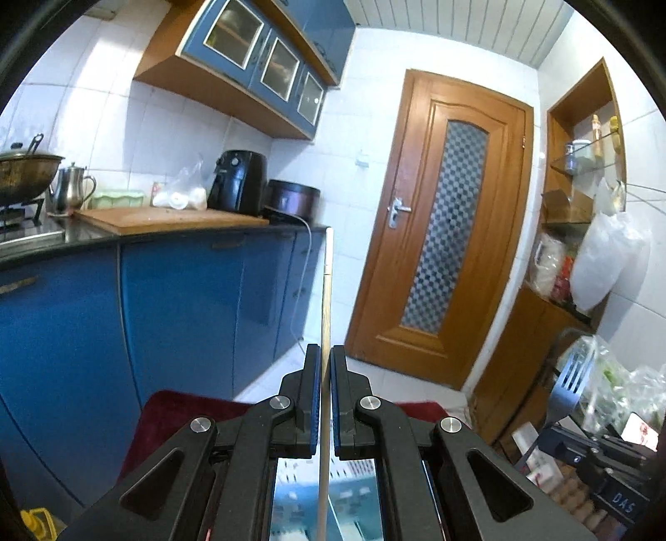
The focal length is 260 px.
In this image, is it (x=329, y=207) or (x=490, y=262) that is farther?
(x=329, y=207)

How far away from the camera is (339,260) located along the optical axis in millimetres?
1571

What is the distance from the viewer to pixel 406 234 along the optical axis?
1.38 meters

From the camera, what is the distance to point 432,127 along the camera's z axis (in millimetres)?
1197

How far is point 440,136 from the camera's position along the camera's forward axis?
1.20 meters

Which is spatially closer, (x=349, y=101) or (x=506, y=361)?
(x=506, y=361)

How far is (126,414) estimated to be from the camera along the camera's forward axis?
0.46 meters

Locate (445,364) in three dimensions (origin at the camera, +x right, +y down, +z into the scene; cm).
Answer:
(74.9, 50.9, 146.5)

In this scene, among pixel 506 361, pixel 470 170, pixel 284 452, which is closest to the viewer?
pixel 284 452

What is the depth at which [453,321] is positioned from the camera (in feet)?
4.61

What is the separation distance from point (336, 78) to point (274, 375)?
1830mm

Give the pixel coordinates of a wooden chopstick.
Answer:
(327, 291)

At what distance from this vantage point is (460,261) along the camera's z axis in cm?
133.3

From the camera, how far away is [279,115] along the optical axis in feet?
3.44

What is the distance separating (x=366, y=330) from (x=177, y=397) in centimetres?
132.0

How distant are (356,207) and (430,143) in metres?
0.59

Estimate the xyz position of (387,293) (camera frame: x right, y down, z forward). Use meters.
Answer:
(0.348, 0.048, 1.488)

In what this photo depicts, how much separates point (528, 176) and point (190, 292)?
69.07 inches
